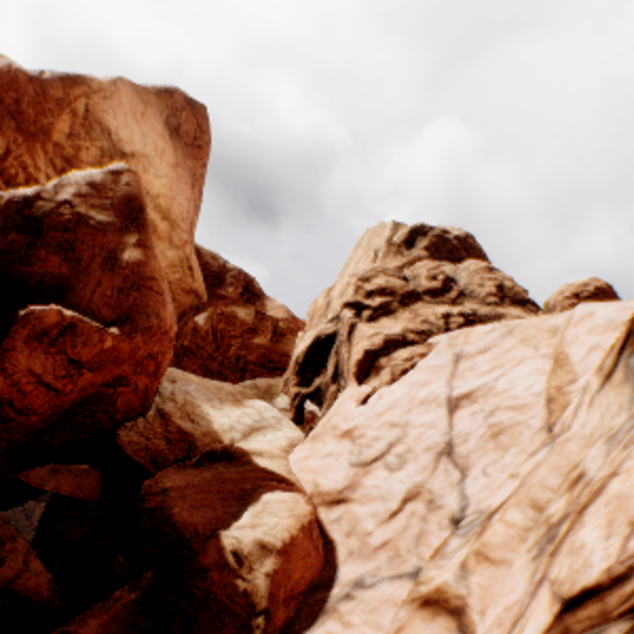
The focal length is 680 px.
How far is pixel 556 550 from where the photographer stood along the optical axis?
6.89 meters

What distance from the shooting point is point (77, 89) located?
36.8 metres

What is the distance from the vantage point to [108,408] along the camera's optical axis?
26142 mm

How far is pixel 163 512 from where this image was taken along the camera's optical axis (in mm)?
22072

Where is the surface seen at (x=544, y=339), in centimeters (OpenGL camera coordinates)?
(691, -89, -2282)

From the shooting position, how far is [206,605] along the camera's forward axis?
63.9 ft

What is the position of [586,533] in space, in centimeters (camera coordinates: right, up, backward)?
(242, -203, -646)

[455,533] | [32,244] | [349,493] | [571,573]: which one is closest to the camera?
[571,573]

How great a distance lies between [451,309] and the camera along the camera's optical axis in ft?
98.2

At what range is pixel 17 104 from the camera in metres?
36.5

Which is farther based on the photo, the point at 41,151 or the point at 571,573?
the point at 41,151

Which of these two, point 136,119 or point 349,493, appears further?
point 136,119

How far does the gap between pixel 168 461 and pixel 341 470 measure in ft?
26.5

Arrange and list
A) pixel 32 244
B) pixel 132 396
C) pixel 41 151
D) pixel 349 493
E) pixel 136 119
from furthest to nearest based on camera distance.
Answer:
1. pixel 136 119
2. pixel 41 151
3. pixel 132 396
4. pixel 32 244
5. pixel 349 493

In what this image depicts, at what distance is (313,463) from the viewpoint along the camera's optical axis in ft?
80.3

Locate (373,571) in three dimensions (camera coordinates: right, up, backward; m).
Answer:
(1.54, -7.30, -18.93)

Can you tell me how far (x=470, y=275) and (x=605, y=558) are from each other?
1158 inches

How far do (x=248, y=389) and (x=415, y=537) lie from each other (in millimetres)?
14524

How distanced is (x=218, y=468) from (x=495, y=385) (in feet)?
33.8

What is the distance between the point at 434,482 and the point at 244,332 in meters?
24.3

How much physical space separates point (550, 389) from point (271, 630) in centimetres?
1012

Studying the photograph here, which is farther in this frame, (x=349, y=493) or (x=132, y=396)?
(x=132, y=396)

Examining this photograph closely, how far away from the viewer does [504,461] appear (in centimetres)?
1856
